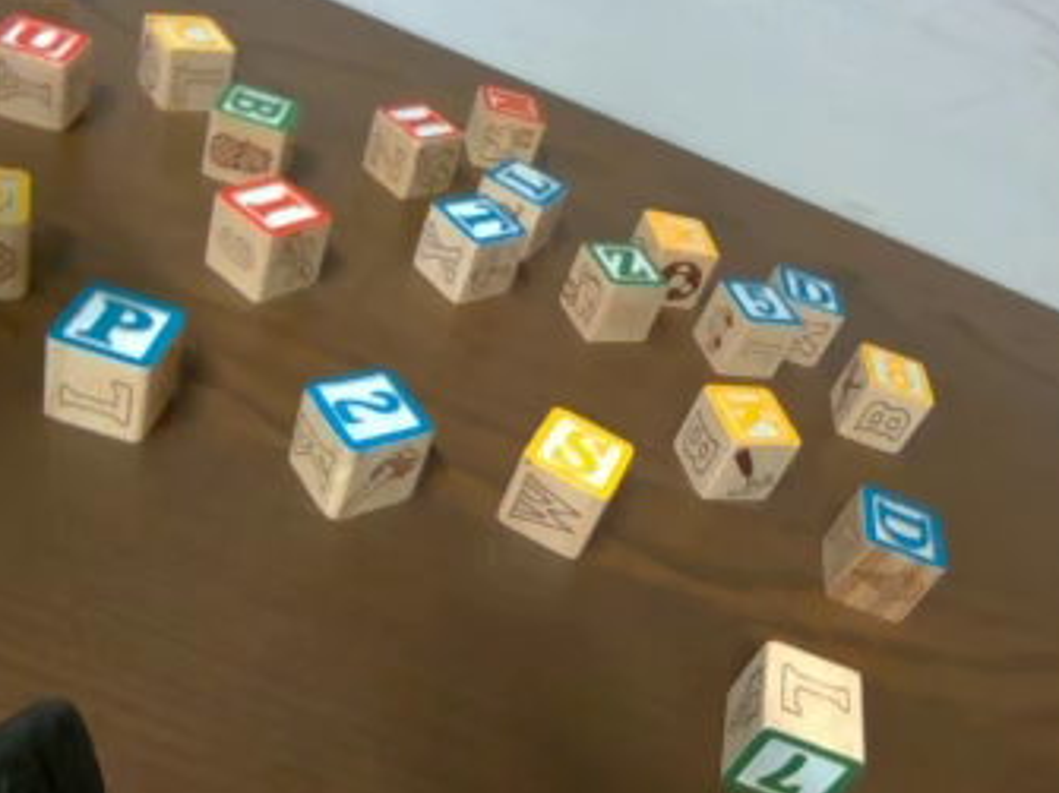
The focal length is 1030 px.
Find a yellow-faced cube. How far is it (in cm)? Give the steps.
Position in the image: (576, 459)
Opposite edges: (534, 537), (596, 423)
Size in pixels = √((596 - 534)² + (537 - 423)²) = 130 px
Real size ≈ 4.1 cm
Depth = focal length × real size / size in pixels = 1030 × 4.1 / 130 = 32.5 cm
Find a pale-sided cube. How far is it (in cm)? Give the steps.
Position in the image: (795, 737)
Opposite edges: (727, 706), (865, 752)
Size in pixels = √((865 - 727)² + (752 - 706)²) = 145 px
Real size ≈ 4.0 cm
Depth = focal length × real size / size in pixels = 1030 × 4.0 / 145 = 28.4 cm
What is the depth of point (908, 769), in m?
0.31
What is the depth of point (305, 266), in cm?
37.8
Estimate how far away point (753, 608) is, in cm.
34.2
